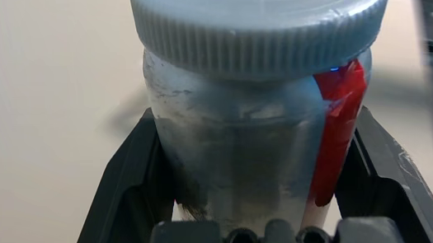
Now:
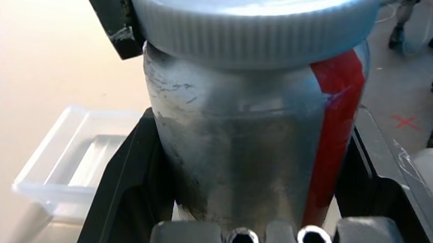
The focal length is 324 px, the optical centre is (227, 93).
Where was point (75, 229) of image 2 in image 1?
hidden
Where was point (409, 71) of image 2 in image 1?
out of view
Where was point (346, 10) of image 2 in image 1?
moved
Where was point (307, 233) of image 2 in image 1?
on the gripper
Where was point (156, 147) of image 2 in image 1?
on the gripper
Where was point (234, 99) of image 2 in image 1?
moved
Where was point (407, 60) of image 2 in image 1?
out of view
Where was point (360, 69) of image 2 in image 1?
on the gripper
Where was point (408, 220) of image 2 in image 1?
on the gripper
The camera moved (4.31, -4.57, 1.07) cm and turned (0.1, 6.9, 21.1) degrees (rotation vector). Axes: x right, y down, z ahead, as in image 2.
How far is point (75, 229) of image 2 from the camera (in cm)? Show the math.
Match in image 1: hidden, so can't triangulate
Depth by eye ≈ 24.1 cm
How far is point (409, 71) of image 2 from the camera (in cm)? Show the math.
Match in image 1: out of view, so can't triangulate
Depth by eye ≈ 141.8 cm
